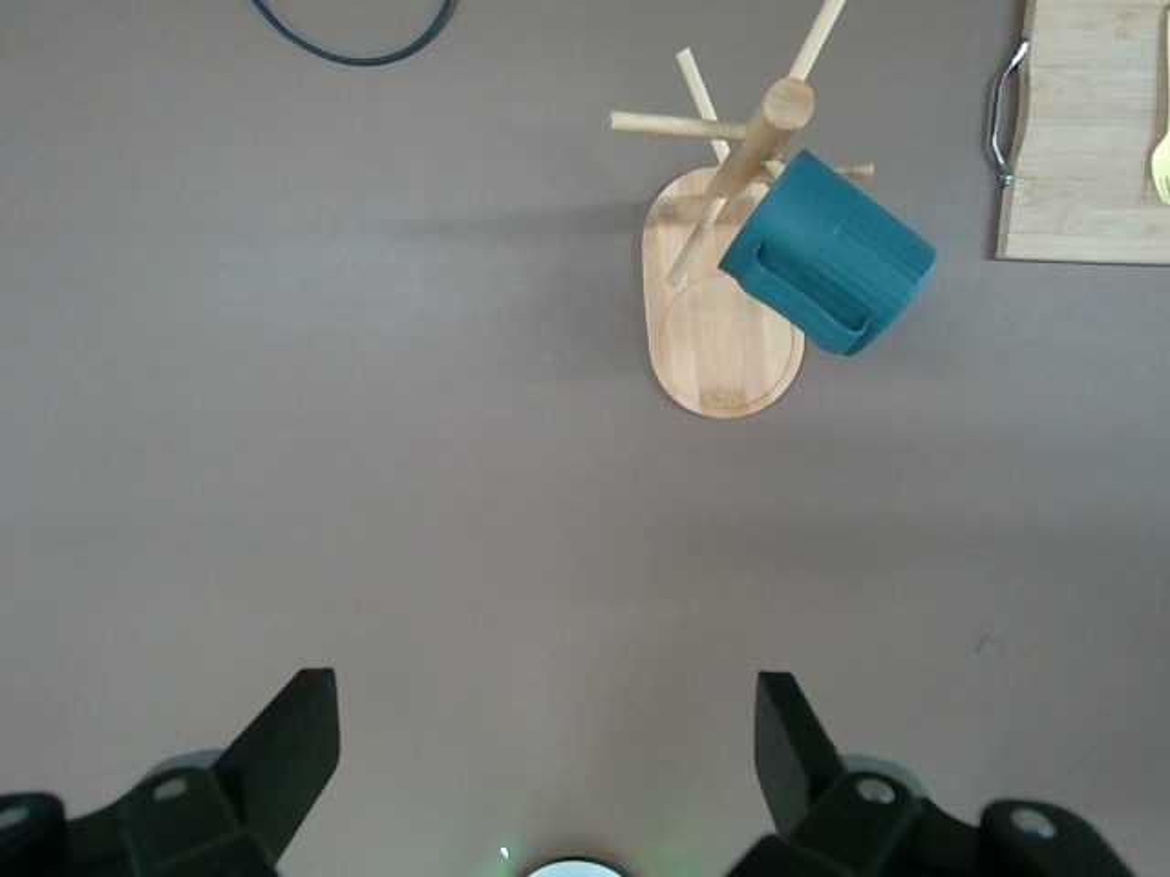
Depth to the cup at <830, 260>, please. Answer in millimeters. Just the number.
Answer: 378
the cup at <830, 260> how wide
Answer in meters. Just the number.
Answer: 0.096
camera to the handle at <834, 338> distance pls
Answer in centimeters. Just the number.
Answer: 38.0
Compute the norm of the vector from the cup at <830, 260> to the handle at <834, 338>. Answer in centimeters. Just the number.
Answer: 4.2
